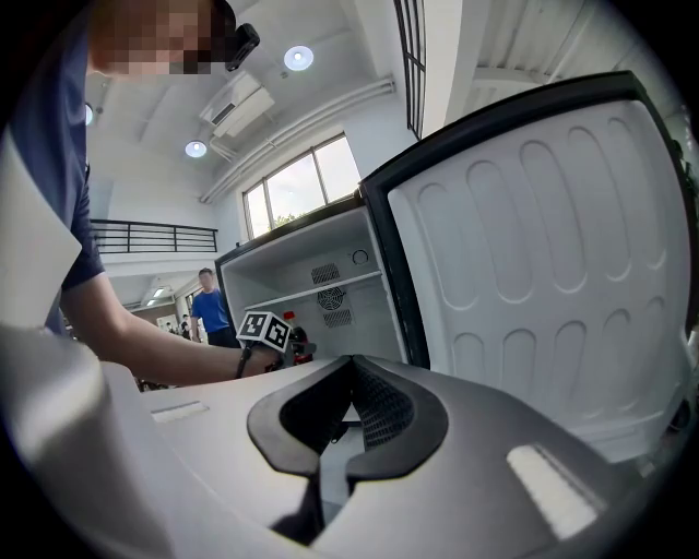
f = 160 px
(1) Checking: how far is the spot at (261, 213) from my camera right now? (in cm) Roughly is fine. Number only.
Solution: 407
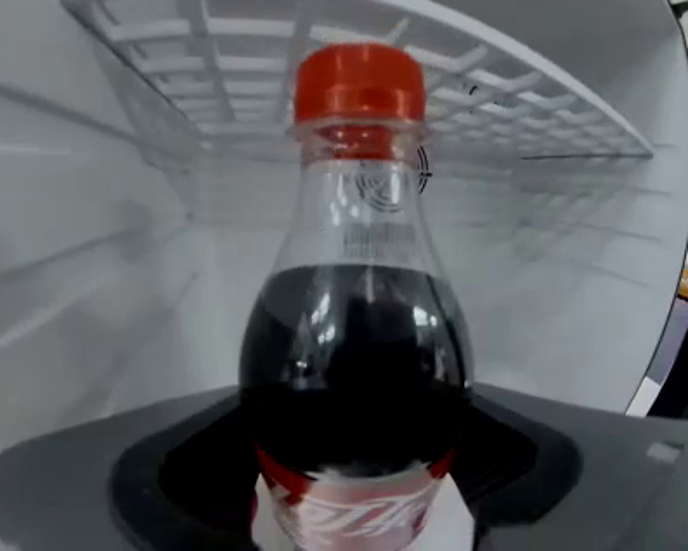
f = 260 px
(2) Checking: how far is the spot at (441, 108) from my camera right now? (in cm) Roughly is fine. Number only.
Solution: 14
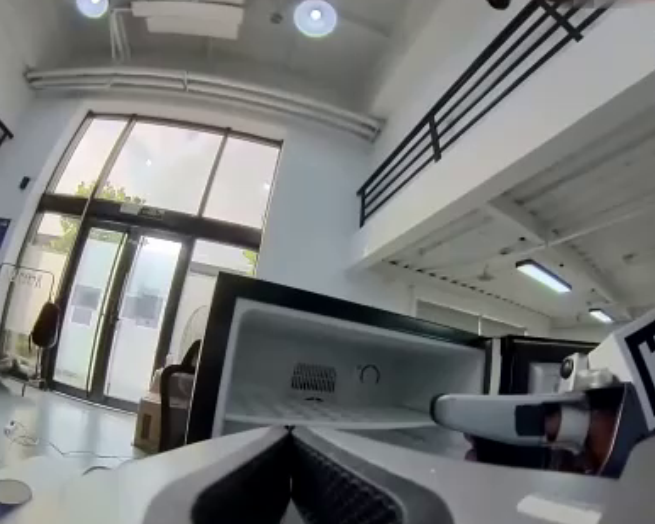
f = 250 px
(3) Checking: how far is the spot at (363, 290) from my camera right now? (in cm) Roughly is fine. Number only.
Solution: 347
